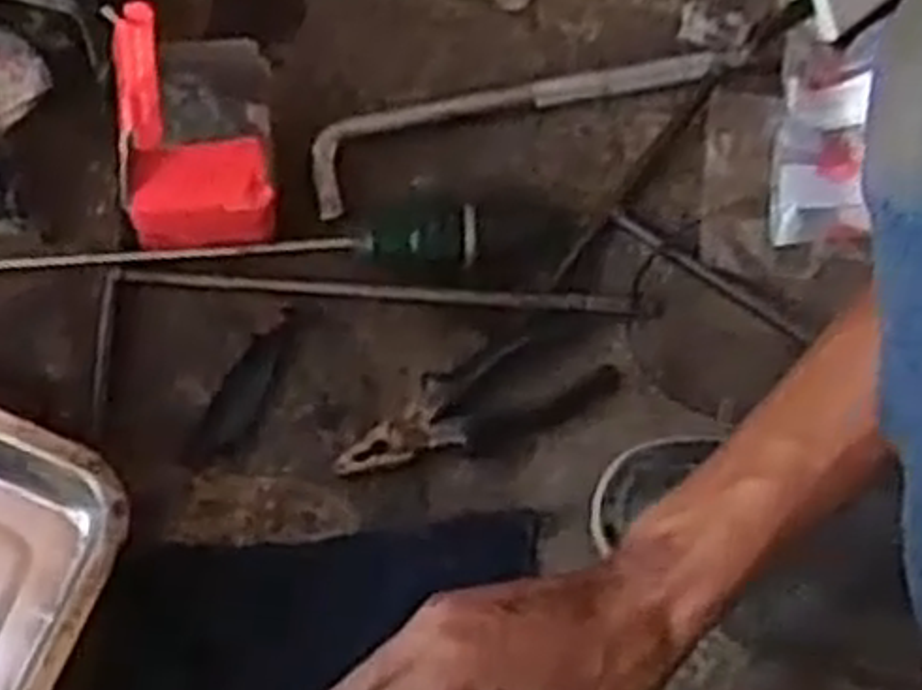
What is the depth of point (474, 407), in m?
0.715
